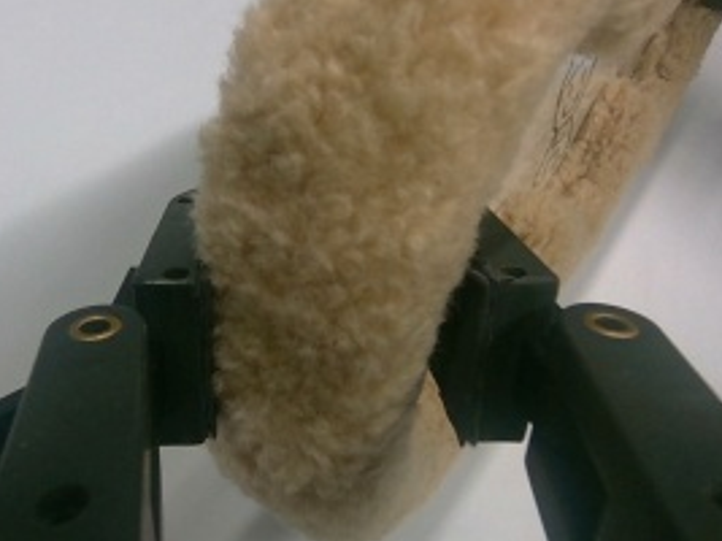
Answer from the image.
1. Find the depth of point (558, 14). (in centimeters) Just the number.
7.3
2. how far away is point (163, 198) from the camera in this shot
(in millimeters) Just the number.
170
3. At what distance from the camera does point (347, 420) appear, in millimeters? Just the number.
86
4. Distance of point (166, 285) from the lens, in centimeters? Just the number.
8.0
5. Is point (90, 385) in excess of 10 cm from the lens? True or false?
False
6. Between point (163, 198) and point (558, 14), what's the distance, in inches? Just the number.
5.0
